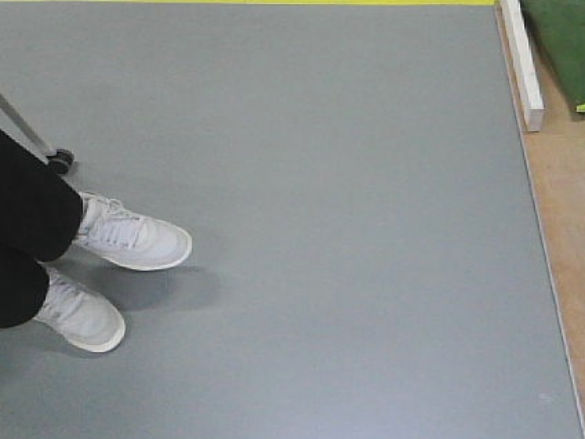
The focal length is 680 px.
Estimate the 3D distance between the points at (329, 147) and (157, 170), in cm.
42.8
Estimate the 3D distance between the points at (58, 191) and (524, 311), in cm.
94.4
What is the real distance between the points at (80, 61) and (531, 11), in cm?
130.5
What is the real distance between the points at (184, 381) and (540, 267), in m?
0.783
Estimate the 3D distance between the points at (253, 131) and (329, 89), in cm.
24.6
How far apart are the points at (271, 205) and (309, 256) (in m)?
0.176
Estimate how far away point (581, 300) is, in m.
1.422
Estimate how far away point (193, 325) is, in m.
1.416
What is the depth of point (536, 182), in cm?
161.6
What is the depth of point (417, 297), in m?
1.449
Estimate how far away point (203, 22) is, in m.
2.070
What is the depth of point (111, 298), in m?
1.439
